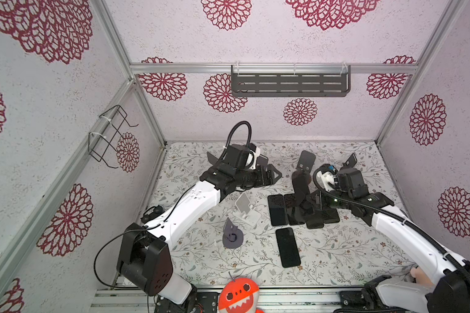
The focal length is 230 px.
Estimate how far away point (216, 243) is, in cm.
88.8
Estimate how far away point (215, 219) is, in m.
0.955
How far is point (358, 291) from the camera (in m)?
0.773
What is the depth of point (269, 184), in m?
0.712
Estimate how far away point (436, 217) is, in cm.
87.7
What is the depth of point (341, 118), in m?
1.179
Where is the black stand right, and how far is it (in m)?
(352, 160), 1.035 m
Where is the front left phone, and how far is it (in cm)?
(278, 213), 95.8 cm
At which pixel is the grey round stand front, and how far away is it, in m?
(233, 236), 0.849 m
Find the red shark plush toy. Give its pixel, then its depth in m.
(239, 295), 0.697 m
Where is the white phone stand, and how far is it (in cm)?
(247, 211), 93.1 cm
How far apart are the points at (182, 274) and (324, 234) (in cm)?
55.4
